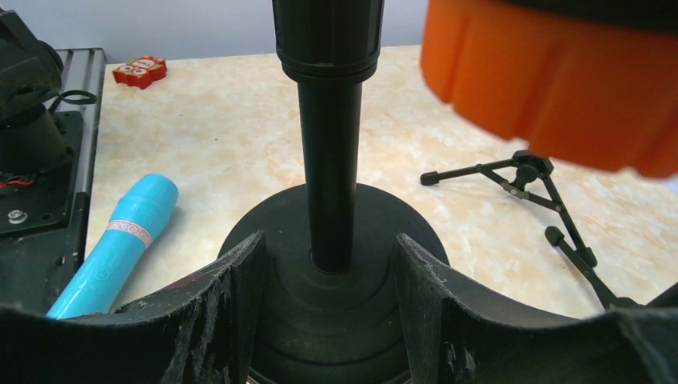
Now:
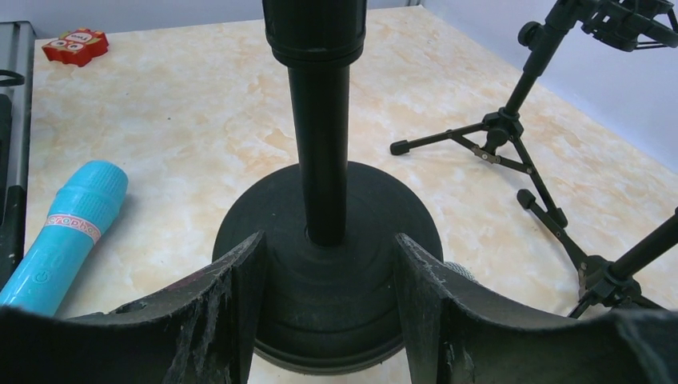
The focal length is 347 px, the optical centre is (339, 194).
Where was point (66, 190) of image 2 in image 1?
[127, 199]
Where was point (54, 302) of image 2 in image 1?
[110, 298]
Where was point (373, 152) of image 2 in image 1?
[404, 181]
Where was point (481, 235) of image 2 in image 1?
[507, 269]
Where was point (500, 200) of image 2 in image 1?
[527, 235]
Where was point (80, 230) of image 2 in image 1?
[136, 235]
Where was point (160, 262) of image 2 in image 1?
hidden
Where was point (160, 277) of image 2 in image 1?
hidden
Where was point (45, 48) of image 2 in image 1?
[114, 72]
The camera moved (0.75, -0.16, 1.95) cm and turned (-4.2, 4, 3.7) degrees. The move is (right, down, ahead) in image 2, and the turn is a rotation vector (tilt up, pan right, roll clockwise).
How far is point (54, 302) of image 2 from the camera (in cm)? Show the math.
Same point in image 1: (110, 298)
Lens distortion: small
With the camera's turn undone = (110, 298) rotated by (4.2, -4, -3.7) degrees = (86, 291)
Shift in x = 86 - 54 = 32 px
Pixels from centre = 86 - 339 = -253 px
Depth = (focal length * move right - pixels from centre * move ahead) / shift = (347 * 0.75 - (-253) * 1.95) / 32 = (260.25 - (-493.35)) / 32 = 753.6 / 32 = 23.6 cm
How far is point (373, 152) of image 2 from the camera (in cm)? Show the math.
Same point in image 1: (404, 181)
Lens distortion: small
With the camera's turn undone = (404, 181) rotated by (4.2, -4, -3.7) degrees = (378, 152)
Shift in x = 378 - 373 = 5 px, too small to triangulate
Estimated depth ~ 41.0 cm
